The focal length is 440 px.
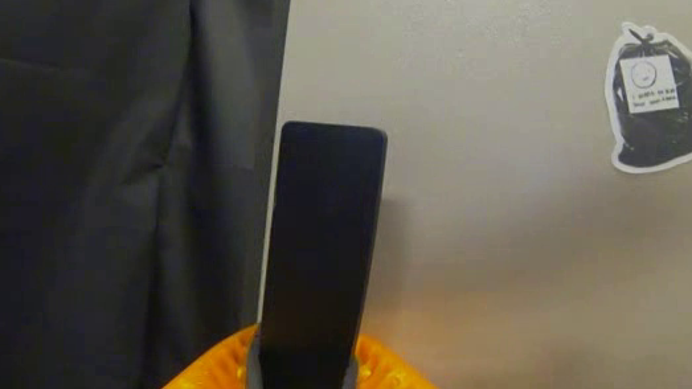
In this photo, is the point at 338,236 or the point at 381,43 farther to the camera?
the point at 381,43

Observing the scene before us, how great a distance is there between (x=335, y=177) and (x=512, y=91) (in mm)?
77

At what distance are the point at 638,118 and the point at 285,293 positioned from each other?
5.46 inches

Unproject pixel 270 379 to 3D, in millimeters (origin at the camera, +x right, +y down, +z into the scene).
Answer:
(-23, 70, 127)

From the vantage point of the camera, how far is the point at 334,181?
0.119m

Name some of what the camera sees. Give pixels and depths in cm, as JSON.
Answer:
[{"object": "handle", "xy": [320, 238], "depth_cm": 12.1}, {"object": "dark sticker", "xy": [656, 99], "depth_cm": 11.8}]

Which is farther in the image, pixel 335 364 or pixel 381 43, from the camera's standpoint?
pixel 381 43

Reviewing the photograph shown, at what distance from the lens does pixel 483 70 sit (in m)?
0.146

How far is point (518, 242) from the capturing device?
143 mm

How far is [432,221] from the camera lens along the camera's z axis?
0.513 ft

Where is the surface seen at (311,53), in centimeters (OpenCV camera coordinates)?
(-1.4, -6.9, 17.3)

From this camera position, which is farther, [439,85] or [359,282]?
[439,85]

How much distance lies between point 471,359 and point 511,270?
0.043 m

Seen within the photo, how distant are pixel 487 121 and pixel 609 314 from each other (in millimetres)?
98

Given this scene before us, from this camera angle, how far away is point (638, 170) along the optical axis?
12.5 cm

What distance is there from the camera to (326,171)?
11.9 centimetres

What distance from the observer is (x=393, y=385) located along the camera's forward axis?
0.110 metres

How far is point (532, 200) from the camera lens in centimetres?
14.1
